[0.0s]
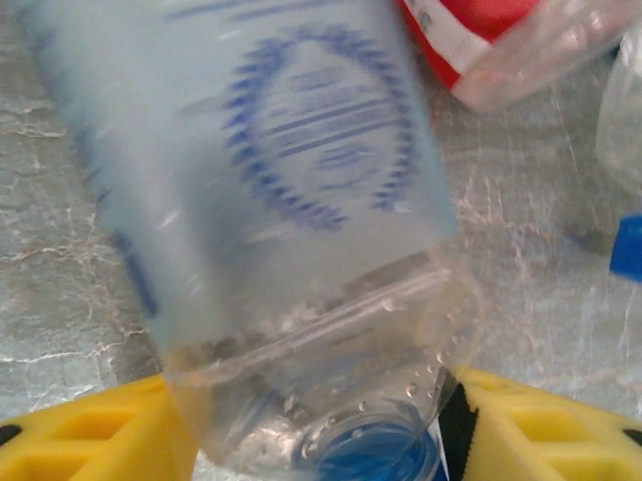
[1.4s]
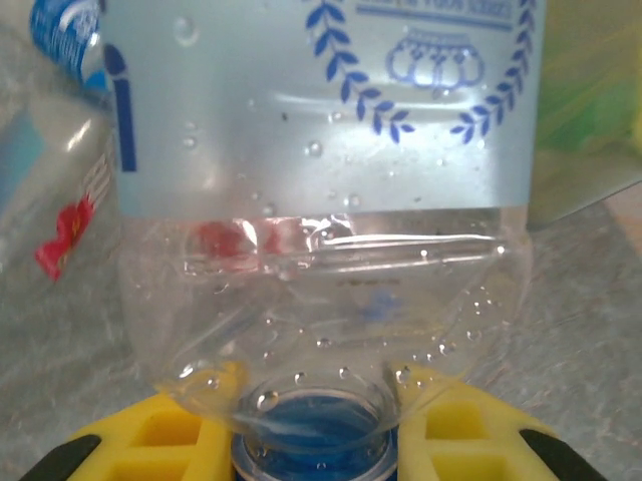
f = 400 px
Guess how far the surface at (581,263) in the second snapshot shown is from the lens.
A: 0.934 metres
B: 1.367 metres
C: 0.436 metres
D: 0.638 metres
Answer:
C
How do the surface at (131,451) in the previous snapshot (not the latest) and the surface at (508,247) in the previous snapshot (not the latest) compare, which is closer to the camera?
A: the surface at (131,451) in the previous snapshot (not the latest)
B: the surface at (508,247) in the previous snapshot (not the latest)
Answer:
A
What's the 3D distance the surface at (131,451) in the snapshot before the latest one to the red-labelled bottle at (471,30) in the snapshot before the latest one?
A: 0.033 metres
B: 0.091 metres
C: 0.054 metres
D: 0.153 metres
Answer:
B
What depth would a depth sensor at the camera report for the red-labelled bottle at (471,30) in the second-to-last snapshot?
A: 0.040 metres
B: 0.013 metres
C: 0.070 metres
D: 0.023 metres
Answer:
C
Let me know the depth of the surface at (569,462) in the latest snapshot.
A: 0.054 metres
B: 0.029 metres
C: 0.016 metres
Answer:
A
